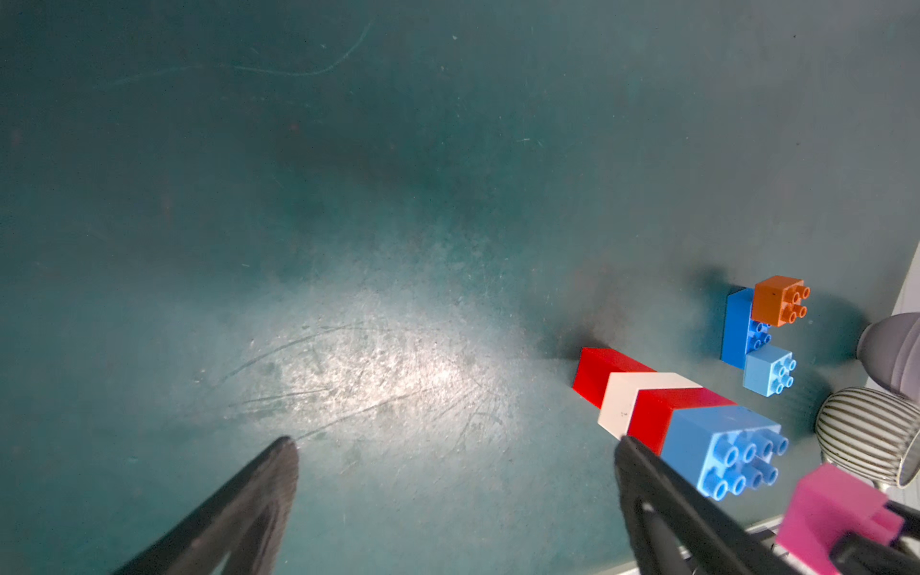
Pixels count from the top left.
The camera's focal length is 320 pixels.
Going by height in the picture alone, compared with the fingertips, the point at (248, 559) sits lower.
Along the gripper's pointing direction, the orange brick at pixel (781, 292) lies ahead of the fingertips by 0.162 m.
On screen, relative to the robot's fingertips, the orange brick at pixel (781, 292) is higher.
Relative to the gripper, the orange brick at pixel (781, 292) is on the right.
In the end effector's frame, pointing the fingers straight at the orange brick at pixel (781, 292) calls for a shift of 0.259 m to the right and 0.035 m down.
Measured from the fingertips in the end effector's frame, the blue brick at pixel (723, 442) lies 0.121 m to the right, 0.039 m down and 0.037 m forward.
